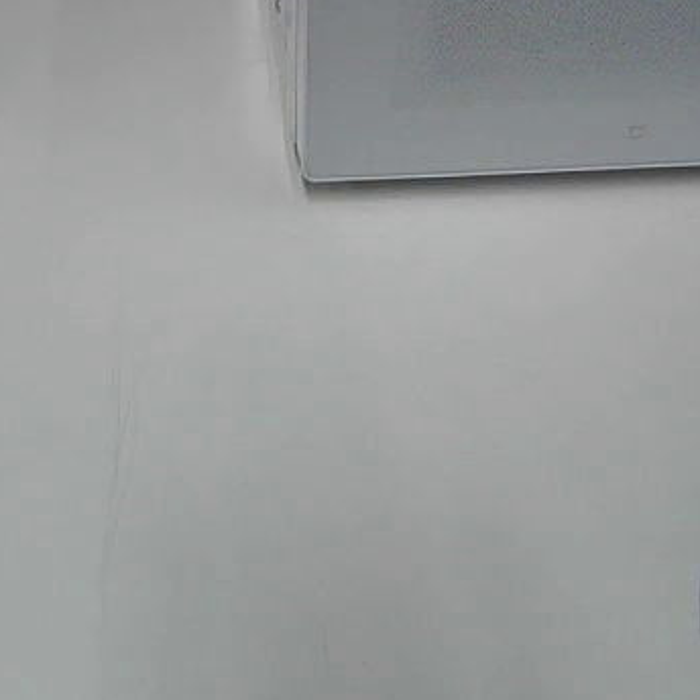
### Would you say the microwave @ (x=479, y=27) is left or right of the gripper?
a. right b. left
a

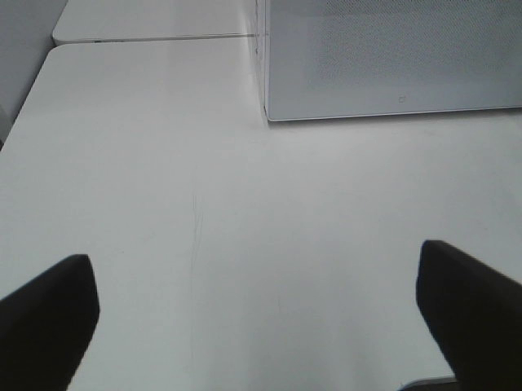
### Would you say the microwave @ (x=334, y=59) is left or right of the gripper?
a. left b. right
b

